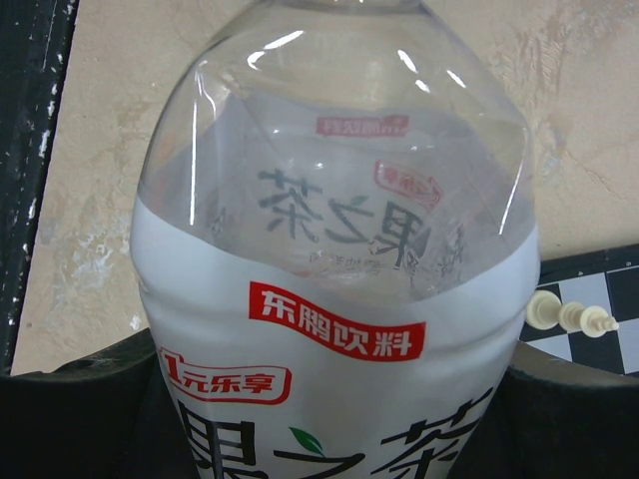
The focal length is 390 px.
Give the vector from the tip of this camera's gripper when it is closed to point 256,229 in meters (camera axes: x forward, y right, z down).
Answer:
(0.104, -0.045, -0.029)

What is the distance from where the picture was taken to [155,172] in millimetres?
257

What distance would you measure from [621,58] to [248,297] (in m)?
0.37

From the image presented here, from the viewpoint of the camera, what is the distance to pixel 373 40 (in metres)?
0.27

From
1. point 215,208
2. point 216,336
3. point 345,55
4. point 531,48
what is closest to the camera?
point 216,336

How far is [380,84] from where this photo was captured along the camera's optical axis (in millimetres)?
274

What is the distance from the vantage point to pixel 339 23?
0.27 metres

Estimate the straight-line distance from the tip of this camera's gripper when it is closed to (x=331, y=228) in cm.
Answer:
11.4

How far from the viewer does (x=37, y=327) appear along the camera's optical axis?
251 millimetres

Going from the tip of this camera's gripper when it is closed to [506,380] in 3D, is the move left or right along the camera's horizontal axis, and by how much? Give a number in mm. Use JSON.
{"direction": "right", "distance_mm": 17}

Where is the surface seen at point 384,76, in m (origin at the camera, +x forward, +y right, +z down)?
(0.274, 0.040, -0.119)

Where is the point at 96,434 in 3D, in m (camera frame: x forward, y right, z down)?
(0.031, -0.018, 0.015)

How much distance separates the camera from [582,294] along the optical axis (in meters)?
0.27

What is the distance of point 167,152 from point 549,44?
0.948ft

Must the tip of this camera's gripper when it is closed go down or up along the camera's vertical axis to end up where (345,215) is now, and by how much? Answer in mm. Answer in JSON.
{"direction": "up", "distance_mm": 38}

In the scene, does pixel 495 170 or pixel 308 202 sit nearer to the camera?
pixel 308 202

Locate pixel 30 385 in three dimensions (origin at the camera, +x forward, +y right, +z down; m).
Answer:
(0.034, -0.026, 0.012)

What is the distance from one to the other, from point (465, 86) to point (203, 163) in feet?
0.64

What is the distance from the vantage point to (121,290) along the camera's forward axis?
0.842 ft

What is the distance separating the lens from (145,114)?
0.26 meters

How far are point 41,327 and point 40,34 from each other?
0.19 meters

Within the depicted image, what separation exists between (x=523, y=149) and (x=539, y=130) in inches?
0.78

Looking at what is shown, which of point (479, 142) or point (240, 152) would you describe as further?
point (479, 142)

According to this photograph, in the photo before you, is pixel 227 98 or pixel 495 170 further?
pixel 495 170

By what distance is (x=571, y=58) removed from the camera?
29.3 cm

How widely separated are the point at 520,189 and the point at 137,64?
28.2 cm

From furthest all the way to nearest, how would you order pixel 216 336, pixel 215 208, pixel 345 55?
pixel 345 55 → pixel 215 208 → pixel 216 336
